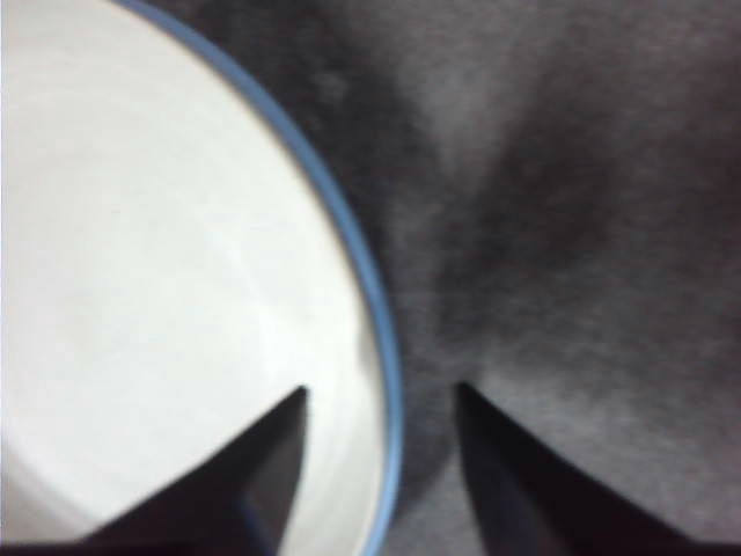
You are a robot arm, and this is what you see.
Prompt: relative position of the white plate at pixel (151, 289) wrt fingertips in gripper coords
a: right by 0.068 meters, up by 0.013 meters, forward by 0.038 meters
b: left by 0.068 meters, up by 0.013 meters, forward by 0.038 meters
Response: b

